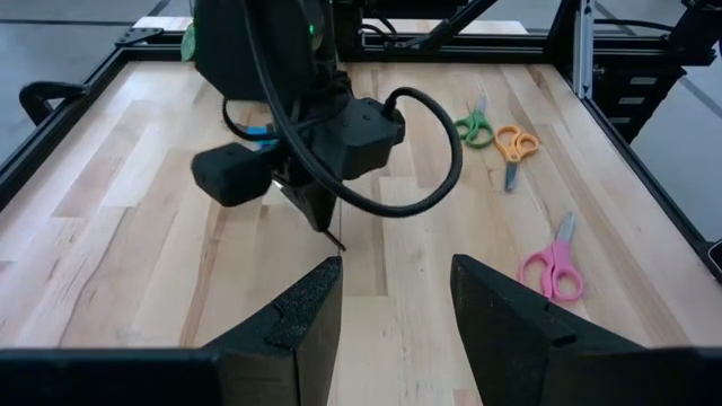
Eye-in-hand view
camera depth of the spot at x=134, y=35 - 621 mm
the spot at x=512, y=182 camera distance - 429 mm
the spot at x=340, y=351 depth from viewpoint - 292 mm
